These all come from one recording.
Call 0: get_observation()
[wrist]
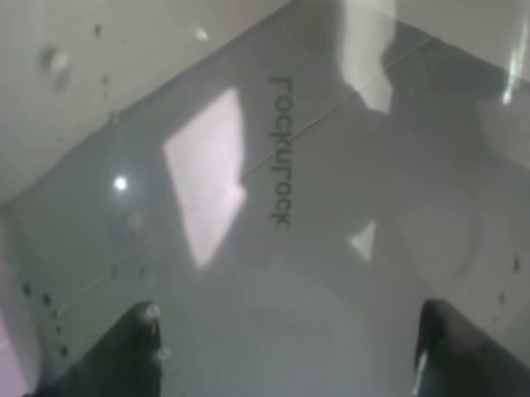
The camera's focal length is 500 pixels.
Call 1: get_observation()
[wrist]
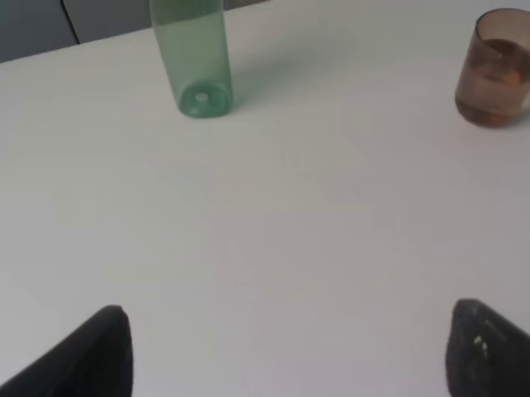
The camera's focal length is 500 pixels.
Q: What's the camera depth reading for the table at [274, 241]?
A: 443mm
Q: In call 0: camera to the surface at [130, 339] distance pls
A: 101mm
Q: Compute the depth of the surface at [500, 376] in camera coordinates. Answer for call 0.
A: 89mm
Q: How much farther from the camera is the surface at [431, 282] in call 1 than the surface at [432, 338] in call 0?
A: 300mm
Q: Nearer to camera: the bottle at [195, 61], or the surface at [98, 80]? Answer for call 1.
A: the bottle at [195, 61]
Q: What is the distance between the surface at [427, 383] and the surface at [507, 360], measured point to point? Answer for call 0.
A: 30mm
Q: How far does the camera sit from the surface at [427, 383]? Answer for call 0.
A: 119mm
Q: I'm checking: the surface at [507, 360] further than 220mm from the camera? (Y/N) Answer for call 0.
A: N
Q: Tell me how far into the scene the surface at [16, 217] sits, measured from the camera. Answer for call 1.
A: 465mm
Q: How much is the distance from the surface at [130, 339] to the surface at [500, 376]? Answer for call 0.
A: 69mm
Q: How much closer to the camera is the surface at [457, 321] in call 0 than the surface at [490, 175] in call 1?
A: 377mm
